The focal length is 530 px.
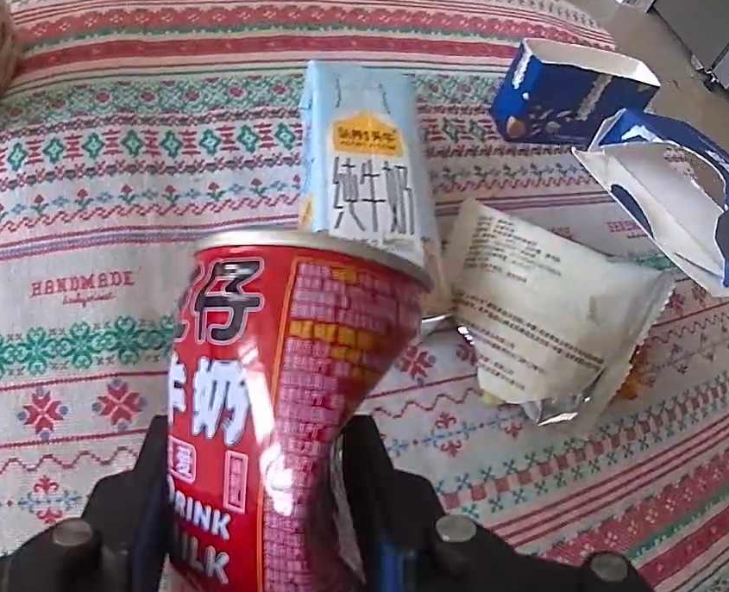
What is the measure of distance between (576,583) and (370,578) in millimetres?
35

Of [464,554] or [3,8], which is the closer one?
[464,554]

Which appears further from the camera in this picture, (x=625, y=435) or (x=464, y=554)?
(x=625, y=435)

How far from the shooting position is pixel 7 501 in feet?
0.457

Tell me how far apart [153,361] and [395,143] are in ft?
0.408

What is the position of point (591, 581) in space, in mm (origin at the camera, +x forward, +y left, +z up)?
(70, -38, -44)

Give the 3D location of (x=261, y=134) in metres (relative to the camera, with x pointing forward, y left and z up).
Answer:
(0.235, 0.046, 0.075)

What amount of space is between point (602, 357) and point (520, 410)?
0.041 meters

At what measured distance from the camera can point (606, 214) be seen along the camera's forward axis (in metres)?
0.277

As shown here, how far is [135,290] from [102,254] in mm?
21

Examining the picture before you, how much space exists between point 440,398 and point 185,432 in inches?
5.29

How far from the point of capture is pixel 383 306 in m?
0.093

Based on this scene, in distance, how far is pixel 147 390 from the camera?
0.564 feet

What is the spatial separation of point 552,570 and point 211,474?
2.36 inches

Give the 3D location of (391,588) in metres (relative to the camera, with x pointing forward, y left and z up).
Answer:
(0.071, -0.006, -0.044)

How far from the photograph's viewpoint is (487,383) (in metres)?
0.210

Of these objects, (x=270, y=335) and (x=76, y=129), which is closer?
(x=270, y=335)

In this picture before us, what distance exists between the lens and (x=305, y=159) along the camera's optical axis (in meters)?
0.206

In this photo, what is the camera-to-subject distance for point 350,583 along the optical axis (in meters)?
0.083

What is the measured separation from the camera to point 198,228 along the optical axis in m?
0.209

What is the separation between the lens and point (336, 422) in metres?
0.086
